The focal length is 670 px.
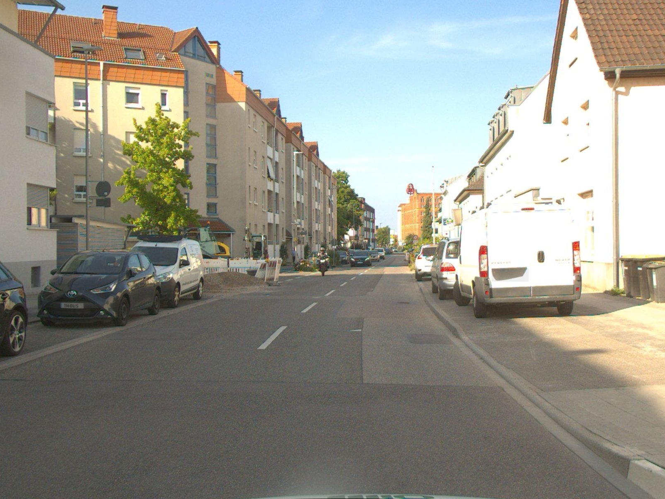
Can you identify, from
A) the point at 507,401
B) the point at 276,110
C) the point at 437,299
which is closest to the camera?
the point at 507,401

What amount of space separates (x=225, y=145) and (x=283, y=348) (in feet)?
137

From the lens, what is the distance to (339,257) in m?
63.9

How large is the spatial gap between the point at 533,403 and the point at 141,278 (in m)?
9.93

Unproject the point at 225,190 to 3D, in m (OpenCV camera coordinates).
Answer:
(-8.01, -4.21, 50.42)

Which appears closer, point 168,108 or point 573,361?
point 573,361

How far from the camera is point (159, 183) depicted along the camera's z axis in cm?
4091

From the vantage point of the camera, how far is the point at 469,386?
753 centimetres

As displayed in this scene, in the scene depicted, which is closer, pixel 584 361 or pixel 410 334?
pixel 584 361

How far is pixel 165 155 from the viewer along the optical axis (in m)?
40.6

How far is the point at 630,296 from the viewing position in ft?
57.3

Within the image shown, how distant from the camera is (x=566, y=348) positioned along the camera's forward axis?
32.6 ft

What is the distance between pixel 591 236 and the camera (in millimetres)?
22395

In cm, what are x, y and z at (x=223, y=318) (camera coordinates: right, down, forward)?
(-238, 144, 1475)

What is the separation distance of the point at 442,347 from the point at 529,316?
12.6 ft

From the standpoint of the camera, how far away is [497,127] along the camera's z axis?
43983 mm

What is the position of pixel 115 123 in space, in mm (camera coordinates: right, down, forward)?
(-14001, -7763, 43537)

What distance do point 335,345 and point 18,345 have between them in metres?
4.64

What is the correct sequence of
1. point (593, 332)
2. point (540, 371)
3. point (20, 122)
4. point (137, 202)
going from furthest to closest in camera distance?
point (137, 202) → point (20, 122) → point (593, 332) → point (540, 371)

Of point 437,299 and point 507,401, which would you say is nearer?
point 507,401

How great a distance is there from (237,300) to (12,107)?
8749 millimetres

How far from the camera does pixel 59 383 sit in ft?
24.8

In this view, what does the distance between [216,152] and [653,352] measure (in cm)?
4401
